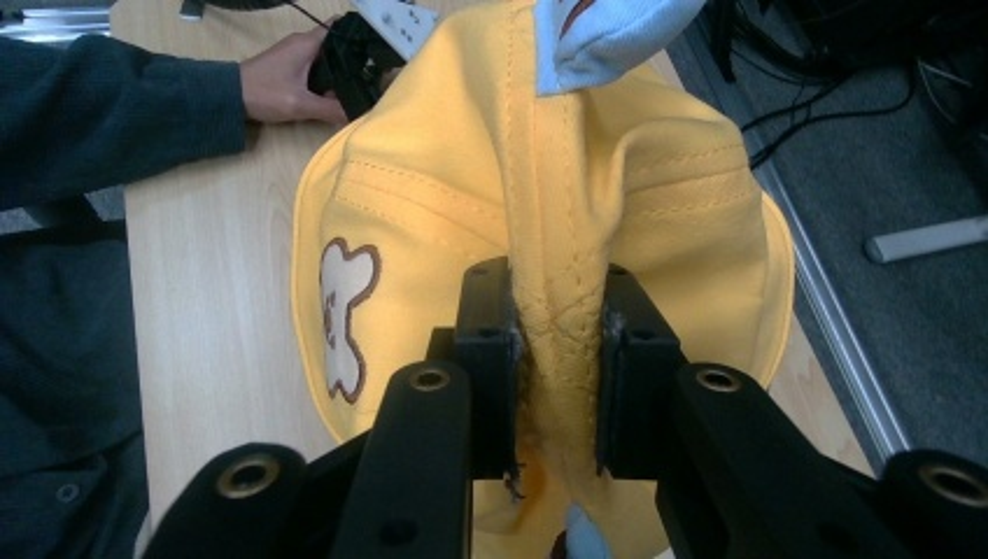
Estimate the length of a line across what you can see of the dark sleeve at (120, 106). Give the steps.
Physical span ≈ 11.4 cm
Opposite edges: (119, 42), (122, 182)
Apparent span = √((122 - 119)² + (182 - 42)²) = 140 px
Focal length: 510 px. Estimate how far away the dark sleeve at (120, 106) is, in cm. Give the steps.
Depth = focal length · physical span / apparent span = 510 · 11.4 / 140 = 41.5 cm
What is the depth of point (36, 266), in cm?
45.3
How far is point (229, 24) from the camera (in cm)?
53.0
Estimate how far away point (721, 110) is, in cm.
144.1
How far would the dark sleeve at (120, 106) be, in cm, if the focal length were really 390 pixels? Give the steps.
Depth = focal length · physical span / apparent span = 390 · 11.4 / 140 = 31.8 cm
